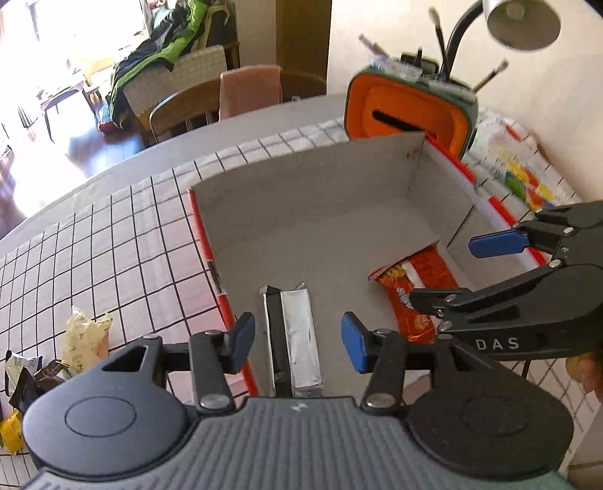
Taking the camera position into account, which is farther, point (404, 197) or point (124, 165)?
point (124, 165)

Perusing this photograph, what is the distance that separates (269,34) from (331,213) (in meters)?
1.958

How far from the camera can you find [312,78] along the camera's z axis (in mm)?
611

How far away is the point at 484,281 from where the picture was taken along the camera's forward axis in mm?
273

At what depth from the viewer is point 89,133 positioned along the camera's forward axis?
6.656ft

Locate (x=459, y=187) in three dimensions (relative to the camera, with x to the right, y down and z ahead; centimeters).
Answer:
(18.2, -7.1, 27.3)

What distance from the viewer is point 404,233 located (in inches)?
13.31

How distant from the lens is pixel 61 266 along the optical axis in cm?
30.2

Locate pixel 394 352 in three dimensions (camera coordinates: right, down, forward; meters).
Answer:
(0.031, 0.032, 0.083)

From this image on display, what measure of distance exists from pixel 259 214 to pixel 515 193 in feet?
1.458

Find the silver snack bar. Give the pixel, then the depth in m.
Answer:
(298, 339), 0.241 m

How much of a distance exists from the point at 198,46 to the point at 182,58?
20.0cm

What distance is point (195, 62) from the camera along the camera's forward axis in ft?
4.466

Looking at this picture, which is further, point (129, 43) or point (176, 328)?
point (129, 43)

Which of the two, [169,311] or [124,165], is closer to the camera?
[169,311]

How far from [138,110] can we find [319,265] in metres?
1.756

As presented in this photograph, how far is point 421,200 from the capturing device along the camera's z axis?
0.349 metres

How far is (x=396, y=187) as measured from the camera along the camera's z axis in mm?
352

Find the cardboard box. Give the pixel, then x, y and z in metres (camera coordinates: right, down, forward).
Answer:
(302,189), at (0.004, -0.066, 0.295)
